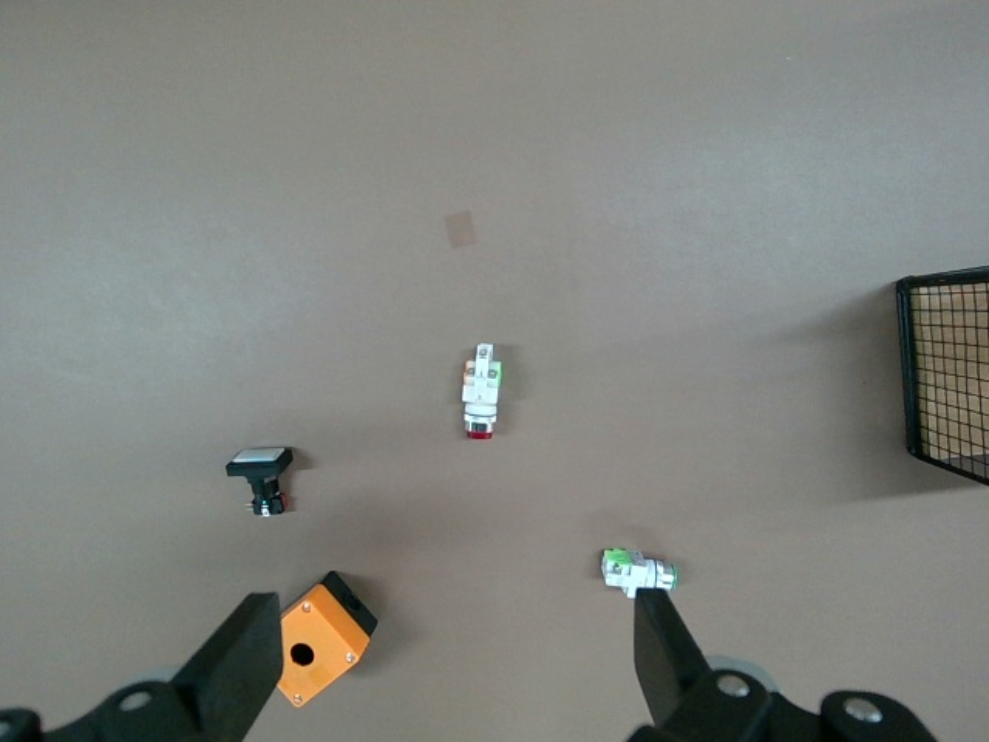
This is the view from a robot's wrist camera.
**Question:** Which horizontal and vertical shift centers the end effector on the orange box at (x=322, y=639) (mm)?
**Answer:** 143 millimetres left, 193 millimetres down

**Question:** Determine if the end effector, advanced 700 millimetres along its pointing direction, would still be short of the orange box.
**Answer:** No

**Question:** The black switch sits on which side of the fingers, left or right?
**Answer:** Left

